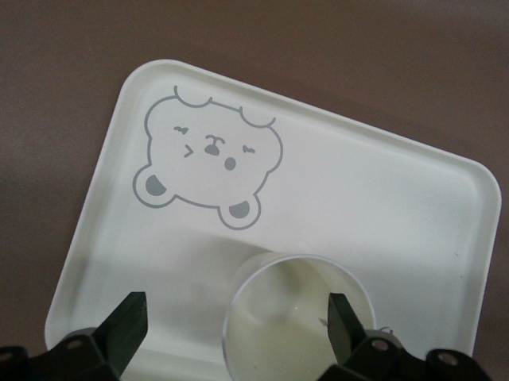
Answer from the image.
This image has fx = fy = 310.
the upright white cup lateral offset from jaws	1.6 inches to the right.
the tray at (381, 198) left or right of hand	Right.
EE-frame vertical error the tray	2.0 inches up.
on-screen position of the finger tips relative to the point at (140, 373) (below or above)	Above.
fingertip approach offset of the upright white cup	2.2 inches.
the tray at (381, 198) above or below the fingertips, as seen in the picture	Above.
